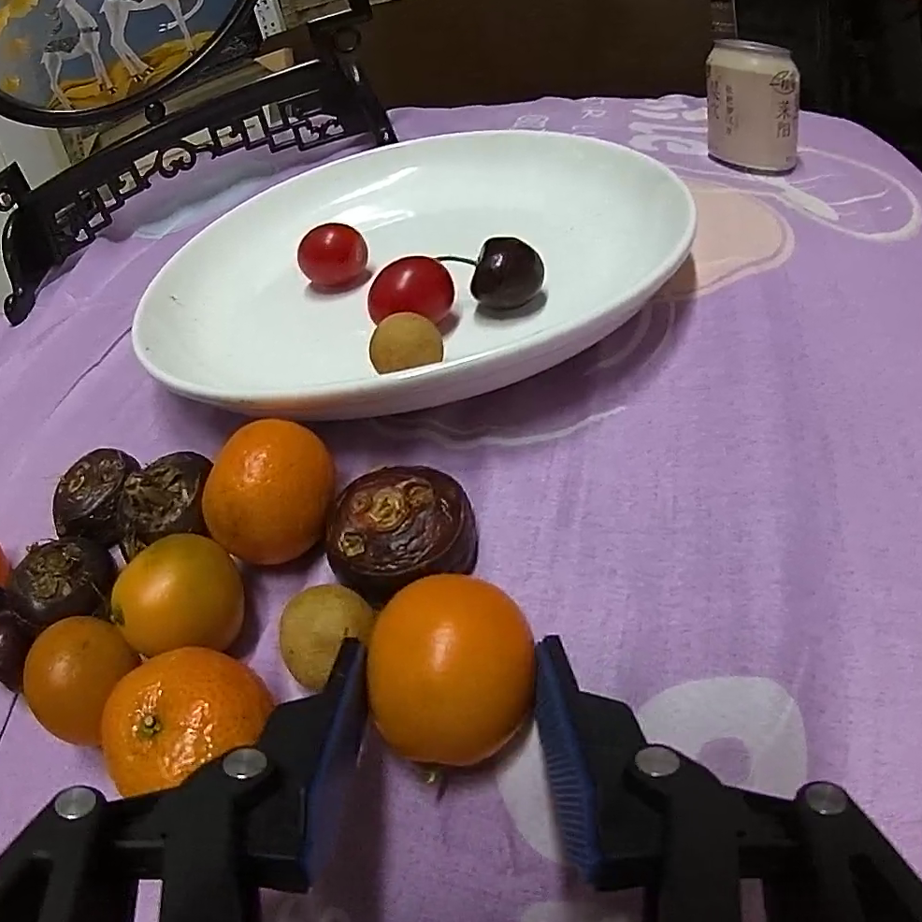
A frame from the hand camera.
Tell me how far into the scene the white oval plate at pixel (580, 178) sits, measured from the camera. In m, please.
roughly 0.265 meters
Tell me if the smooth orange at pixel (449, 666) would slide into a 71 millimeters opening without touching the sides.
yes
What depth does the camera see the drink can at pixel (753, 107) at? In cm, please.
roughly 25.9 centimeters
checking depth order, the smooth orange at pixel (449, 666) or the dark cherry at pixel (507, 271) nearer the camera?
the smooth orange
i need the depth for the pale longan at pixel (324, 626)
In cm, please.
roughly 12.7 centimeters
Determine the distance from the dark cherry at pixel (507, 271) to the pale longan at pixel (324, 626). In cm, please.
roughly 14.2 centimeters
